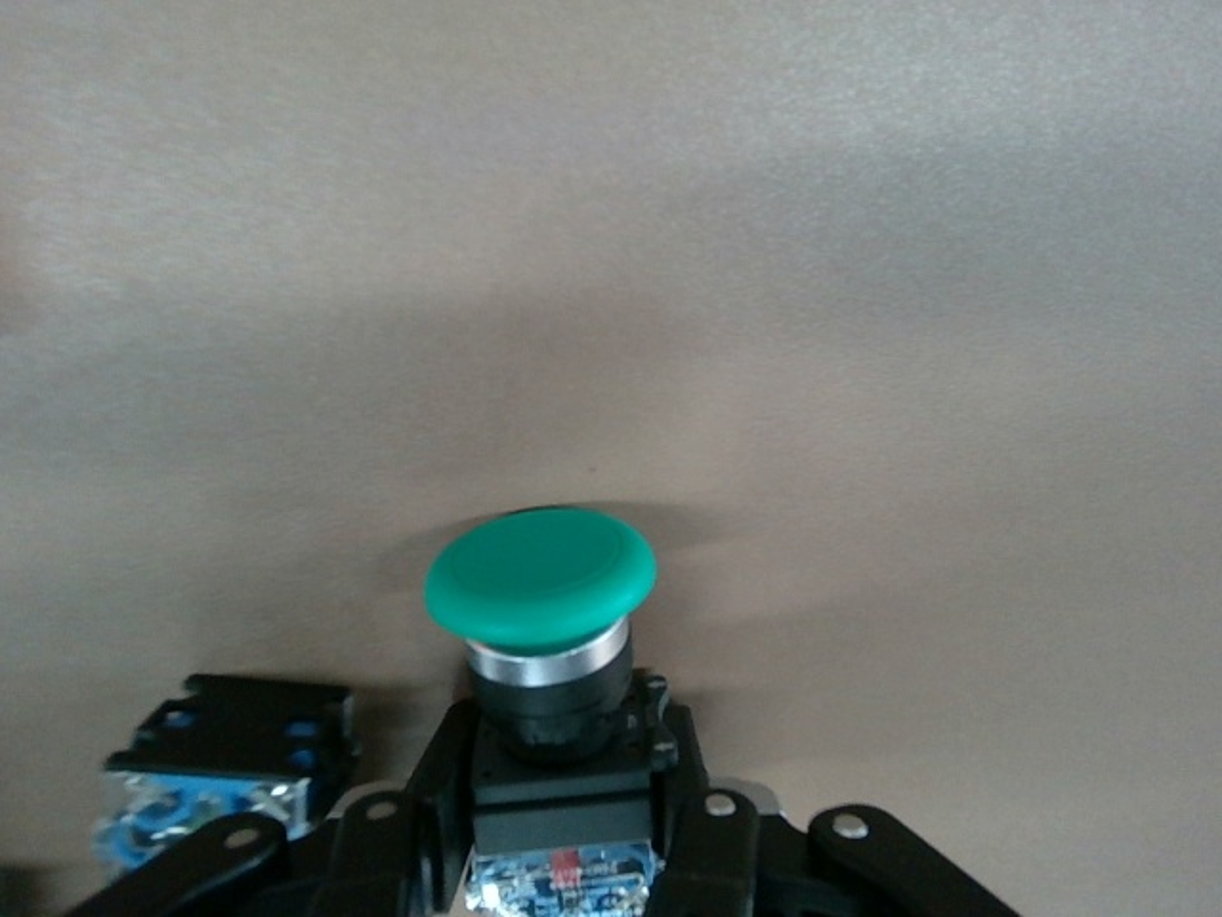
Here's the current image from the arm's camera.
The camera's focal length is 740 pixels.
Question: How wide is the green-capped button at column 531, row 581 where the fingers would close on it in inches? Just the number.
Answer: 1.5

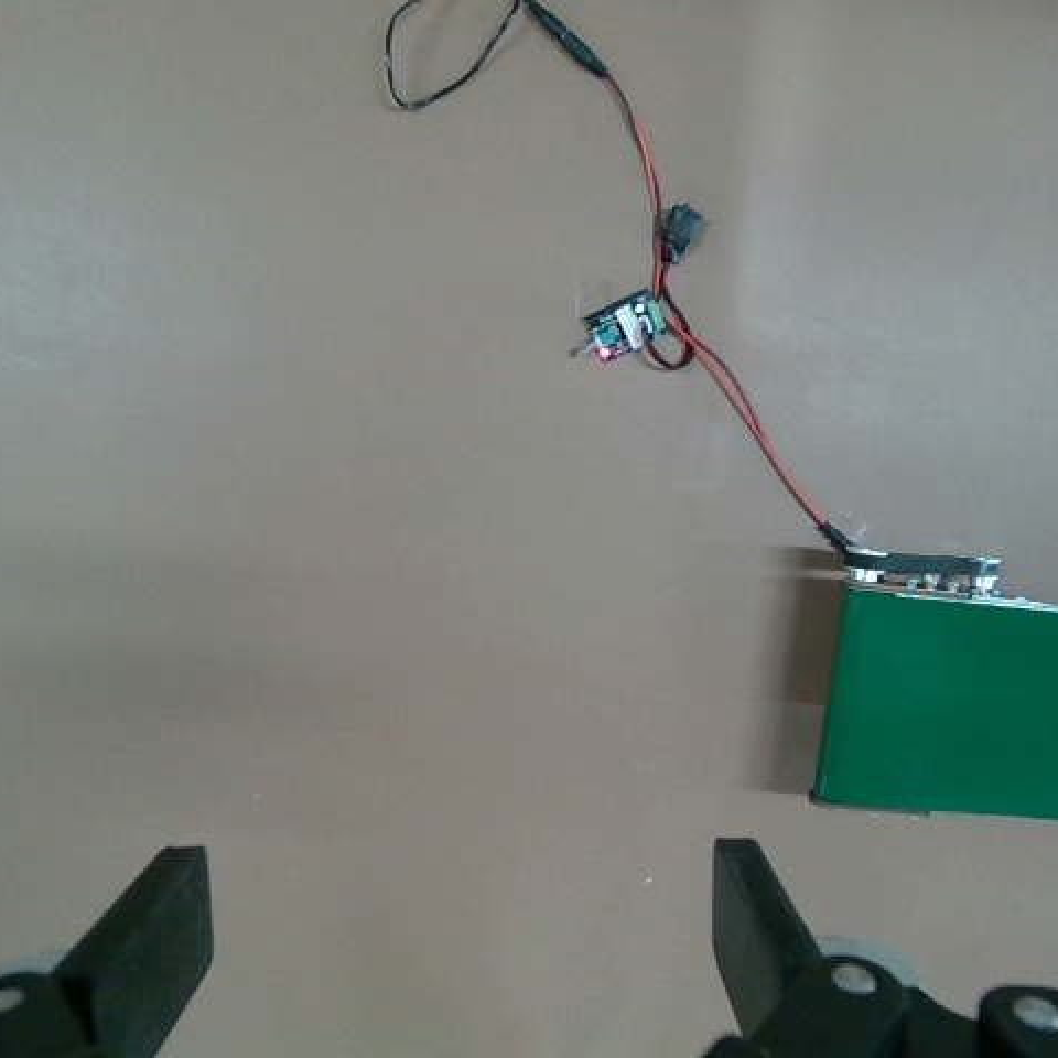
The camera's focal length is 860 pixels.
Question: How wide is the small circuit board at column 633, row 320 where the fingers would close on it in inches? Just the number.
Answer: 1.4

